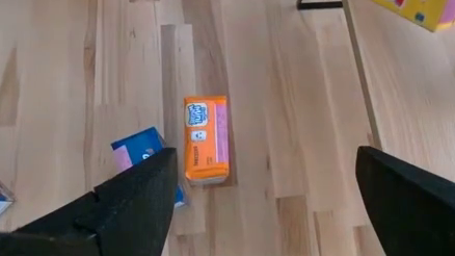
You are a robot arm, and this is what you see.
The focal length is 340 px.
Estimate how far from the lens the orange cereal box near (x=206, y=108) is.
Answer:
It's 0.314 m away.
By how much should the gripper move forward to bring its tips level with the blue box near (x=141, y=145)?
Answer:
Around 0.172 m forward.
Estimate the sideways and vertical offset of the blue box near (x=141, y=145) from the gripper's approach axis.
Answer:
In the gripper's own frame, pointing the fingers straight at the blue box near (x=141, y=145) calls for a shift of 0.098 m left and 0.086 m down.
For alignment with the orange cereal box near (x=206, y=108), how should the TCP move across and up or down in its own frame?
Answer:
The gripper should go 0.041 m left and 0.060 m down.
